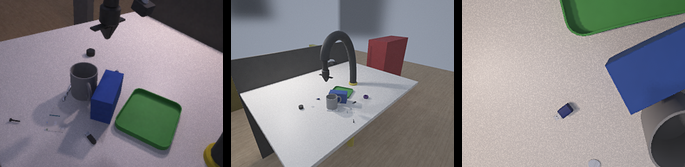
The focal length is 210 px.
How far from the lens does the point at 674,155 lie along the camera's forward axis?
0.244 metres

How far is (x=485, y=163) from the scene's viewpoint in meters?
0.389

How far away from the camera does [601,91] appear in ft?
0.986

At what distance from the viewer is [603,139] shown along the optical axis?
1.041 ft

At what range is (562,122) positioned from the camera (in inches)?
12.82
